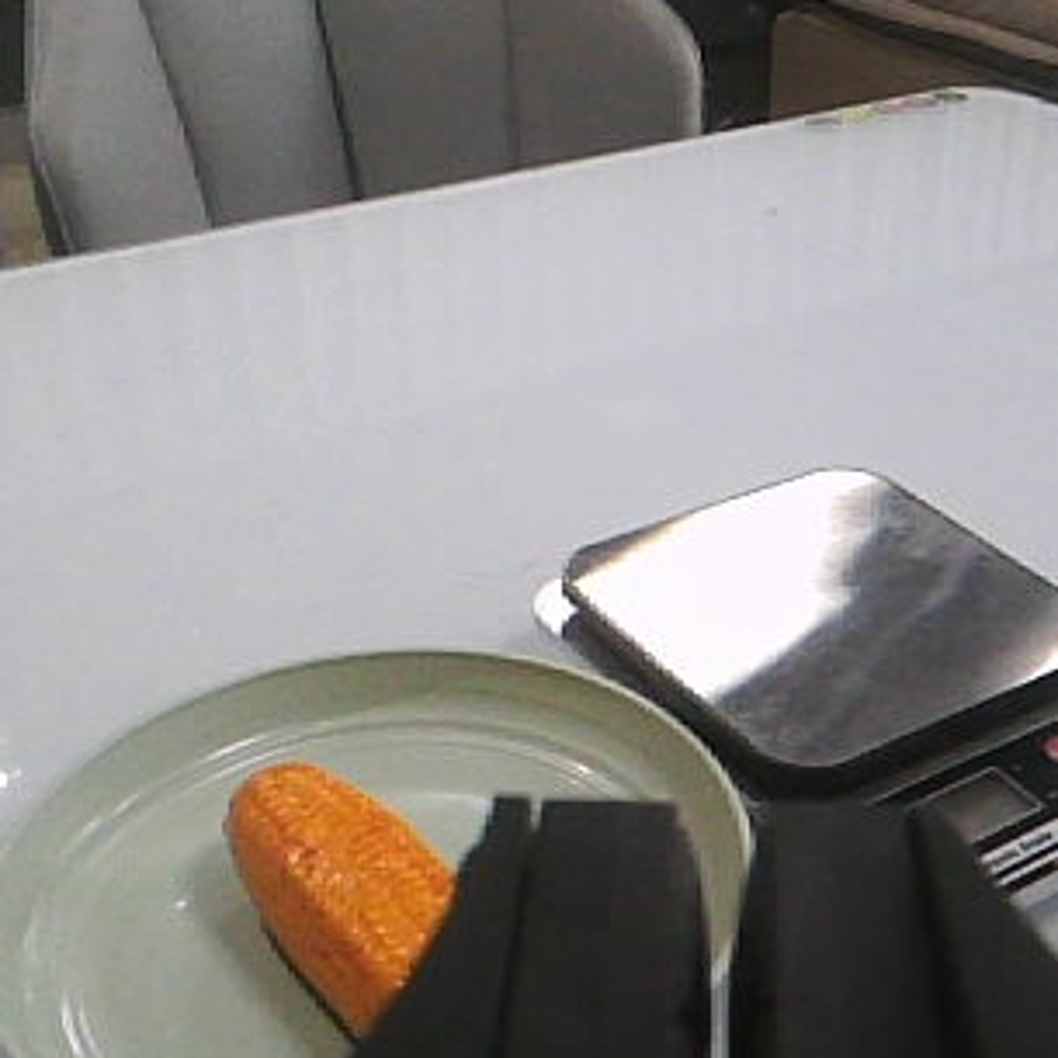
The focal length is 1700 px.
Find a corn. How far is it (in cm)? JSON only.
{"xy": [348, 886], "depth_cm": 41.2}
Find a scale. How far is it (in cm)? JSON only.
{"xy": [834, 633], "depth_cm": 53.0}
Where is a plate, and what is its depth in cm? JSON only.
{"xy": [140, 997], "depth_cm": 42.6}
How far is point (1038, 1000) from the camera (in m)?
0.09
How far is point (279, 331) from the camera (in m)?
0.82
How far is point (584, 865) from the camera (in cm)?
10.3
